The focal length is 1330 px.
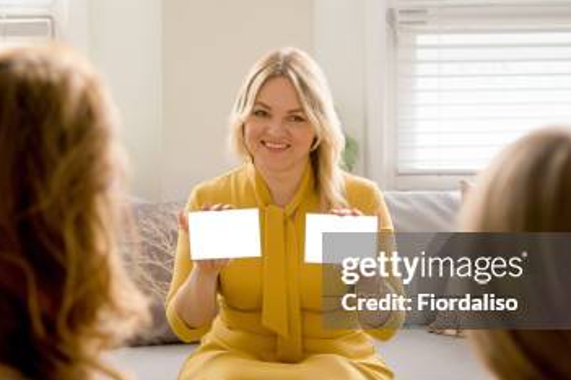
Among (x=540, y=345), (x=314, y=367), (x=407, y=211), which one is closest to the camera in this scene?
(x=540, y=345)

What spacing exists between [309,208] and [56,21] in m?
1.65

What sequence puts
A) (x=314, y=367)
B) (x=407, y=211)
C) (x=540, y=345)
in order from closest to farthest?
(x=540, y=345), (x=314, y=367), (x=407, y=211)

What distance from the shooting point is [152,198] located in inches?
182

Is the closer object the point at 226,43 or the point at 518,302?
the point at 518,302

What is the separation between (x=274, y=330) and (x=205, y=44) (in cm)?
137

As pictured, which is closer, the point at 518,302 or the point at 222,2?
the point at 518,302

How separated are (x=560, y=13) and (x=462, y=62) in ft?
1.24

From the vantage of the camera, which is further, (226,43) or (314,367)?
(226,43)

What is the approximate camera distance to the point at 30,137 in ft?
3.88

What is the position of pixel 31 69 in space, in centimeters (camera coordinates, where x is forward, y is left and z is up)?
(121, 23, 11)

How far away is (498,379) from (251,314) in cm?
214

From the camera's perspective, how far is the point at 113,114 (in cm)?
125

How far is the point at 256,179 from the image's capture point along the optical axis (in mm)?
3386

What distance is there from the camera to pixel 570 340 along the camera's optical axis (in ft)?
3.96

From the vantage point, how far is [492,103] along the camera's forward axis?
4.69 metres

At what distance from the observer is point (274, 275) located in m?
3.30

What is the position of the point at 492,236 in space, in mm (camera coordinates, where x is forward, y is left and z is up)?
(1258, -194, -43)

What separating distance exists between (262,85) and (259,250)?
42 cm

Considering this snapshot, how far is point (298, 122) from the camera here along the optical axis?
3.32 m

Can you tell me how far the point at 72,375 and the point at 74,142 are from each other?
217 millimetres

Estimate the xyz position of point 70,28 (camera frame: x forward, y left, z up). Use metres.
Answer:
(4.60, 0.75, 0.56)

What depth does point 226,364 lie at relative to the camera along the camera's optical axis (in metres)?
3.22
